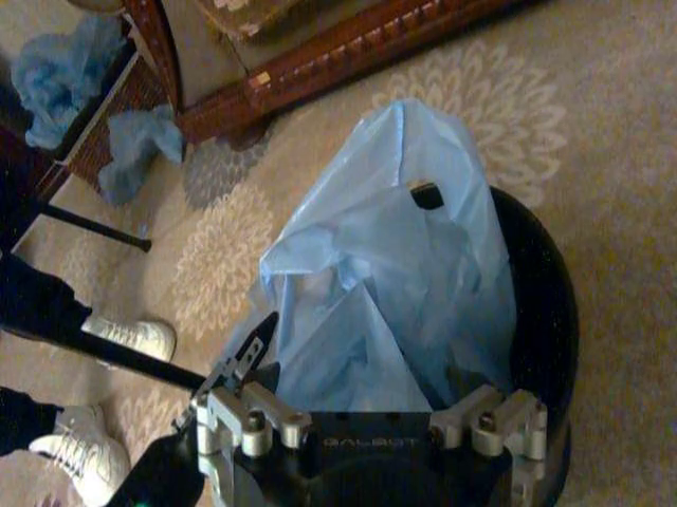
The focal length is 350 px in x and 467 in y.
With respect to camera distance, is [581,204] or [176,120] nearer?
[581,204]

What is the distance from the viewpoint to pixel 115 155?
1.171 meters

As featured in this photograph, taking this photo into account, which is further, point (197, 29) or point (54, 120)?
point (54, 120)

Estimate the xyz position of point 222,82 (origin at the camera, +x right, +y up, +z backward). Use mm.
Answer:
(-290, 326, -836)

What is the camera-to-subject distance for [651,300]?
0.427 m

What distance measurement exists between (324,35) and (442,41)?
0.272m

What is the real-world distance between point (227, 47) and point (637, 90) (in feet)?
2.528

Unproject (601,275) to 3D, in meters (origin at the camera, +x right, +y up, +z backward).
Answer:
(0.352, -0.014, -0.463)

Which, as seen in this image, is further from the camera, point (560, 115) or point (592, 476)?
point (560, 115)

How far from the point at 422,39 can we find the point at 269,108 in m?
0.389

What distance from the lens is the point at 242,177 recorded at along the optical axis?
963 millimetres

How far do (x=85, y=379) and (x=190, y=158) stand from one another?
57.3 centimetres

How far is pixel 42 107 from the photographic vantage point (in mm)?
1195

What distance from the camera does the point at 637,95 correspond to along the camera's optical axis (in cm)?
52.7

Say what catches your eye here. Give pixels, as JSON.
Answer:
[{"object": "crumpled garbage bag", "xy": [381, 265]}]

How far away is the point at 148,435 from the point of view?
2.385 ft

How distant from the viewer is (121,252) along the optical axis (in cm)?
110.5

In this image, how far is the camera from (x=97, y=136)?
1.194m
